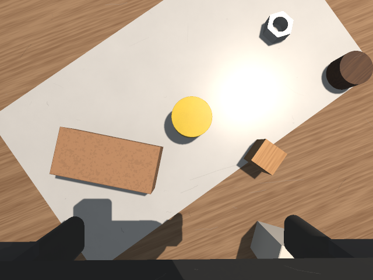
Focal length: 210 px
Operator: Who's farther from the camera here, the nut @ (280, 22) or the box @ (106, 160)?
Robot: nut
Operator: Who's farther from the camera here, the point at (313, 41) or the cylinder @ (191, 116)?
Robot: point at (313, 41)
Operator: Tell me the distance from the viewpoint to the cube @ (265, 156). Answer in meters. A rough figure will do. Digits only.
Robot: 0.25
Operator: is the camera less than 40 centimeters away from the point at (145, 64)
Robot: Yep
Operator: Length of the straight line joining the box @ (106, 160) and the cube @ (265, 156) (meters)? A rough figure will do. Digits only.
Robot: 0.19
